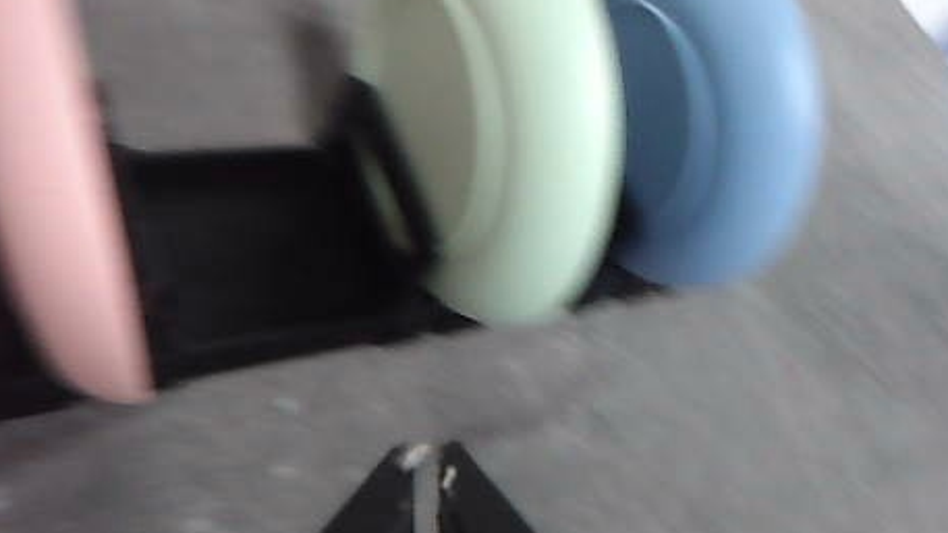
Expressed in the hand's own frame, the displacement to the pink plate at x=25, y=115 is ten centimetres left, two centimetres up and thirteen centimetres forward.
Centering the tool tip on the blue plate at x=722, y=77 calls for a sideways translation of twelve centimetres right.
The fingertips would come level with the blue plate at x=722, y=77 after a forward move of thirty centimetres.
